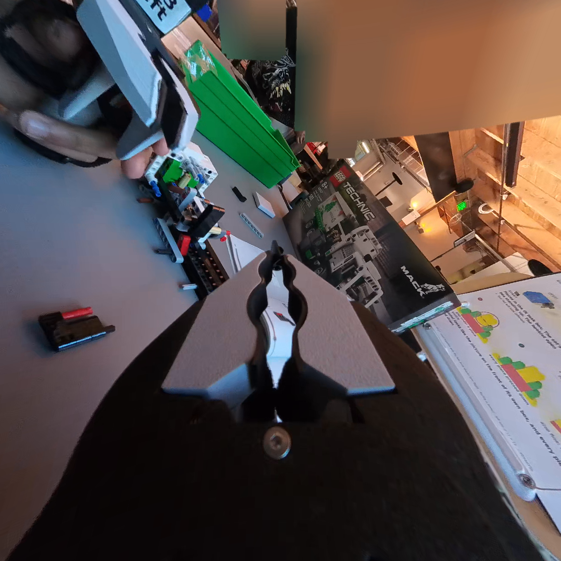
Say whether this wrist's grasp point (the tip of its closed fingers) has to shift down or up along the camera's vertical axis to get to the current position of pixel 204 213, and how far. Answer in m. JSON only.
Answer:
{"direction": "up", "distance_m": 0.045}

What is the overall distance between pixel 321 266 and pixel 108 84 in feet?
1.27

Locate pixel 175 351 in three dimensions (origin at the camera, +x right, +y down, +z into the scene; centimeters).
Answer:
(-3.3, 2.2, 7.4)

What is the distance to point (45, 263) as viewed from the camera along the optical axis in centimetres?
15.1

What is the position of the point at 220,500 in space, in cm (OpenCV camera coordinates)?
(-1.1, 3.9, 4.2)

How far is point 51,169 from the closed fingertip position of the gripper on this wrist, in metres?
0.20

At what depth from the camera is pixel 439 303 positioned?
12.77 inches

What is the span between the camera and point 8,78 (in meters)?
0.15

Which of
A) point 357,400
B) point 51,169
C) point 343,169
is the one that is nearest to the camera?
point 357,400

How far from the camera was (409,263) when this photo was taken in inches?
13.93

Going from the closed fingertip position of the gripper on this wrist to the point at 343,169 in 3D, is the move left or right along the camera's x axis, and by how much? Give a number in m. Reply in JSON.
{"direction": "right", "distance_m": 0.136}

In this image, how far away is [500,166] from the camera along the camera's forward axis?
4372 millimetres

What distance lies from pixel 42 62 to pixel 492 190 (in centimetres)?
690.8

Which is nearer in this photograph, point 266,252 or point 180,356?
point 180,356

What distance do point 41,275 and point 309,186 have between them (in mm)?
4464

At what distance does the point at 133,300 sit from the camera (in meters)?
0.18

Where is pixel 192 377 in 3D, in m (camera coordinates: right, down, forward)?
(-0.025, 0.027, 0.067)

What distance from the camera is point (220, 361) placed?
0.234 feet

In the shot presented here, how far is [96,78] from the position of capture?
0.11m

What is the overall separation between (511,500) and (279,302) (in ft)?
1.08

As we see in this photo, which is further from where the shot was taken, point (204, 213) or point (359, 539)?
point (204, 213)

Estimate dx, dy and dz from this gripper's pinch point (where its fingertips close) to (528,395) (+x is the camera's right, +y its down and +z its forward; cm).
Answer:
(32.0, 16.3, 15.0)

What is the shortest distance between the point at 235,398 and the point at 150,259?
0.615 ft

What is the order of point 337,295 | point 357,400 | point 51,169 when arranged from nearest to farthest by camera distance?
point 357,400
point 337,295
point 51,169

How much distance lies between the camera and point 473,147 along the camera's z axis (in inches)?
185.50

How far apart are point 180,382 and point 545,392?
0.45 metres
